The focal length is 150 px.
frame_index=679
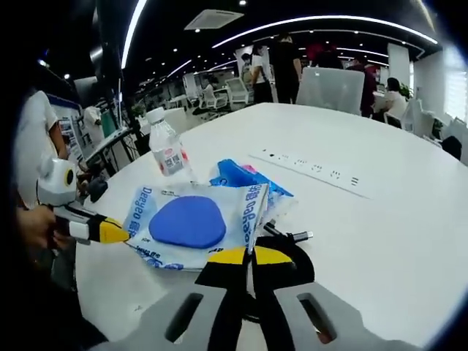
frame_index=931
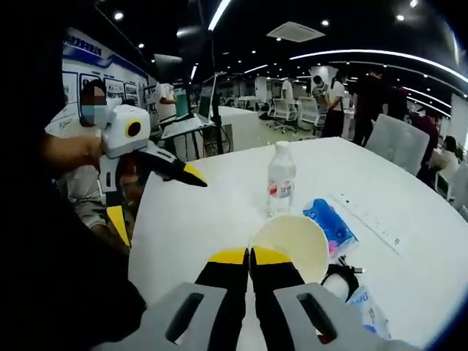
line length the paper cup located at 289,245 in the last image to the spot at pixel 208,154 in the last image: 210cm.
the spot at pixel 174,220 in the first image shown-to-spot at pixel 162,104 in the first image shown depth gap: 457cm.
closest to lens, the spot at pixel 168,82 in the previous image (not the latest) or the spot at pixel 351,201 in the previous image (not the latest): The spot at pixel 351,201 in the previous image (not the latest).
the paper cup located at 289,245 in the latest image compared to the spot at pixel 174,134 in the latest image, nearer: The paper cup located at 289,245 in the latest image.
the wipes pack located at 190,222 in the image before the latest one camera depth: 20cm.
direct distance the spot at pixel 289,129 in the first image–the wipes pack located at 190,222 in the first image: 47cm.
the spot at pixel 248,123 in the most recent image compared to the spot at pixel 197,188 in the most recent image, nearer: The spot at pixel 197,188 in the most recent image.
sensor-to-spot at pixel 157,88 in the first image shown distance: 435cm.
